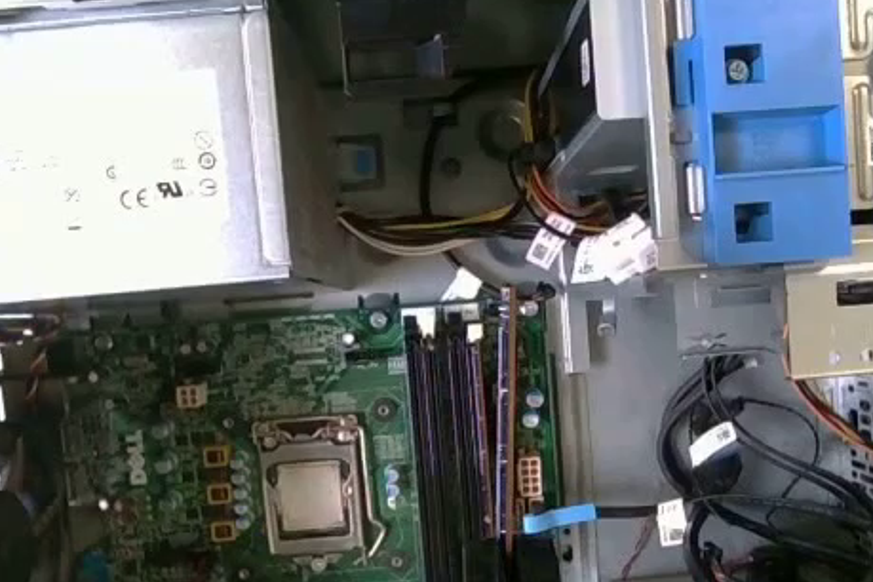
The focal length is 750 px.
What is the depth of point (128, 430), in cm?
36.2
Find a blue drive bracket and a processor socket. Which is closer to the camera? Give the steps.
Blue drive bracket: pixel (759, 97), depth ≈ 20.5 cm
Processor socket: pixel (310, 457), depth ≈ 36.0 cm
Comparison: 20.5 < 36.0
Closer: blue drive bracket
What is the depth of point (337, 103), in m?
0.363
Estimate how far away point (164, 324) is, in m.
0.361
